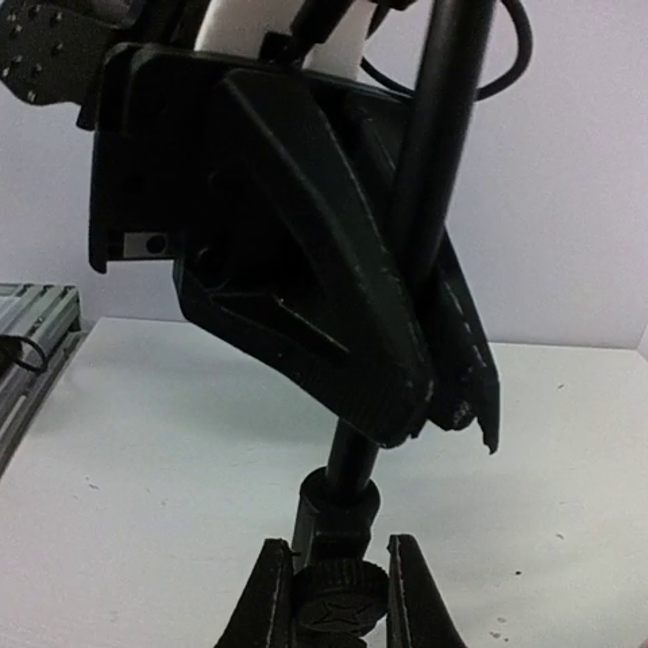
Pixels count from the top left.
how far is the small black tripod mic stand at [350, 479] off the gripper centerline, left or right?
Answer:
0.2 centimetres right
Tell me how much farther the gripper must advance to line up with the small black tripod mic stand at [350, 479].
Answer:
1.1 centimetres
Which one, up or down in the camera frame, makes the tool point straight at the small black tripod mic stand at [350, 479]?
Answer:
Up
